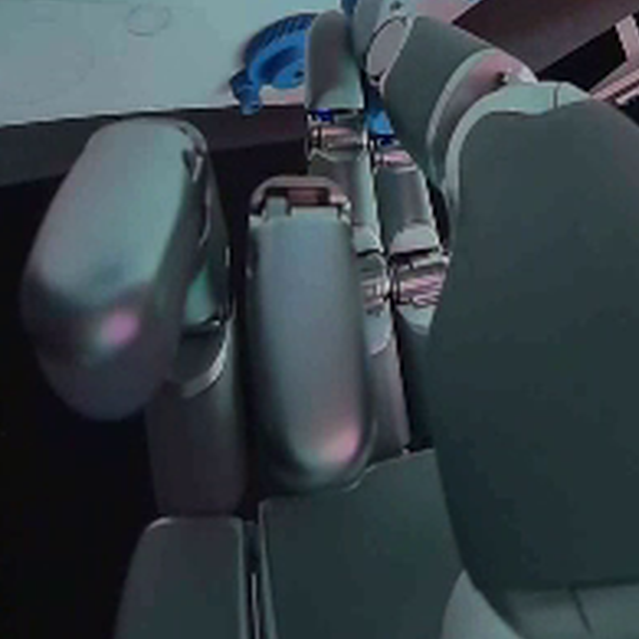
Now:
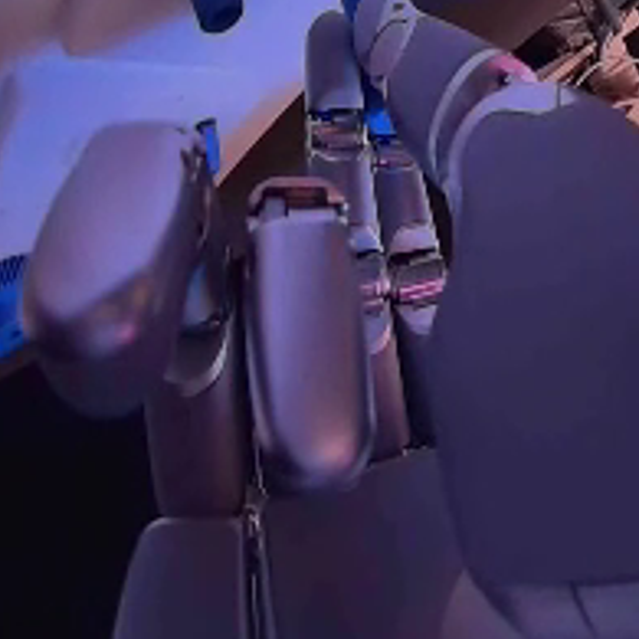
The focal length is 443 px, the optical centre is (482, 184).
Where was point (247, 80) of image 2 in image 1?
out of view
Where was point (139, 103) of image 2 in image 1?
out of view
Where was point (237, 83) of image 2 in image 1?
out of view
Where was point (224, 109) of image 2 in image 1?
out of view
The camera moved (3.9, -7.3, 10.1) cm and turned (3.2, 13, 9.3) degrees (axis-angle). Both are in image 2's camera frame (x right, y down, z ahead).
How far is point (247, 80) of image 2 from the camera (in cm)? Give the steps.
In image 1: out of view, so can't triangulate
Depth ≈ 18.9 cm
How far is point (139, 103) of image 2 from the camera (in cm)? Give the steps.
In image 1: out of view, so can't triangulate
Depth ≈ 13.8 cm
